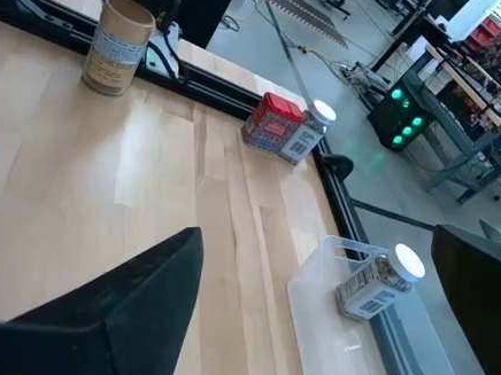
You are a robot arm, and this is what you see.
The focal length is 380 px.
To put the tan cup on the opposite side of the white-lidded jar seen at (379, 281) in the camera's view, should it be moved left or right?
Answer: right
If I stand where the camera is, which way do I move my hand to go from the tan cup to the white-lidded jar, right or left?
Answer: right
